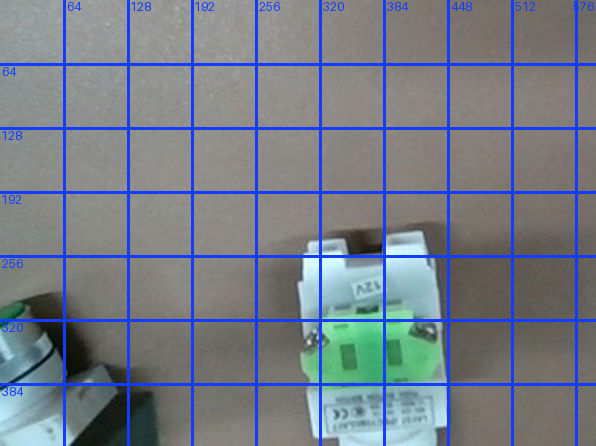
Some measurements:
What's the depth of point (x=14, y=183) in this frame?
9.1 inches
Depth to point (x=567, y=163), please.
8.0 inches
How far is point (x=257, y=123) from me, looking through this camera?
8.4 inches
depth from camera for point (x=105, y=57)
8.5 inches
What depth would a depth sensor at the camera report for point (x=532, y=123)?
8.0 inches
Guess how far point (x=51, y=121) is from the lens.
8.8 inches
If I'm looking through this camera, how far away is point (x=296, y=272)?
8.9 inches
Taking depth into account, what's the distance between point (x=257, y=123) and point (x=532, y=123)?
3.0 inches
